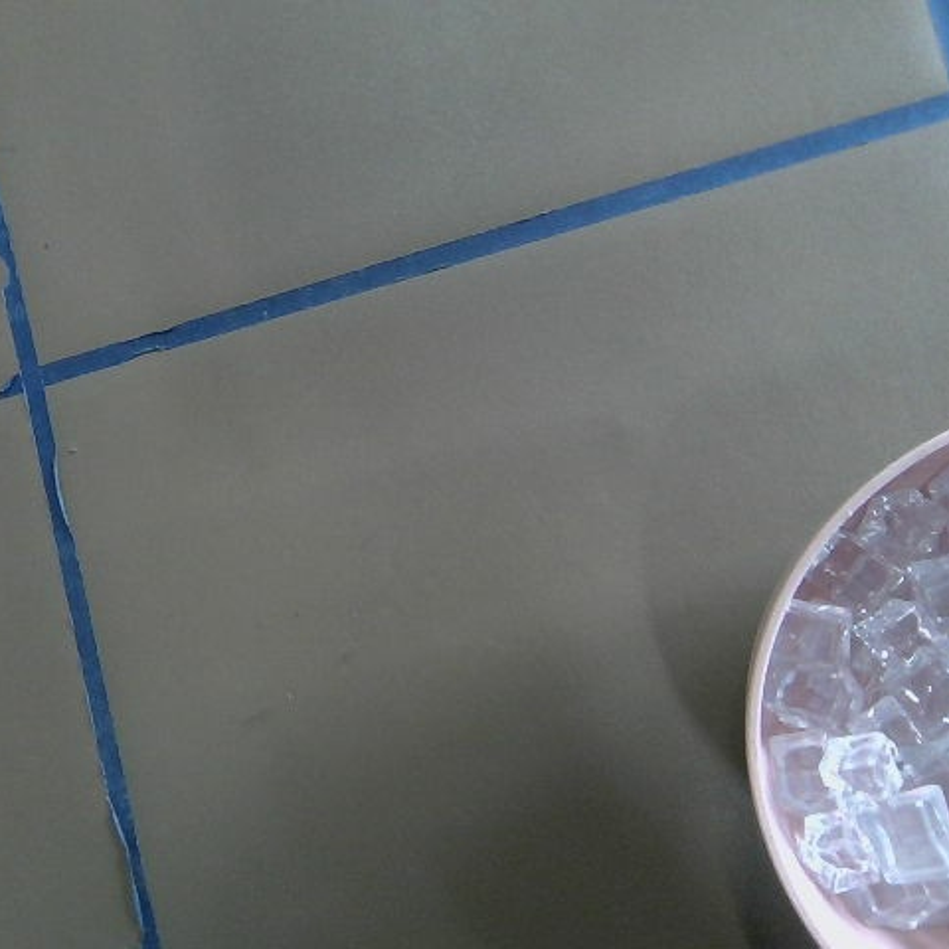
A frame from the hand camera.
[request] From this vantage point, how far off is the ice at (x=861, y=762)?
[1] 9.6 cm
[2] 29.4 cm
[3] 16.8 cm
[reply] 2
[request] Looking at the ice at (x=861, y=762), how wide is it?
[1] 8.2 cm
[2] 15.2 cm
[3] 2.4 cm
[4] 4.4 cm
[reply] 3
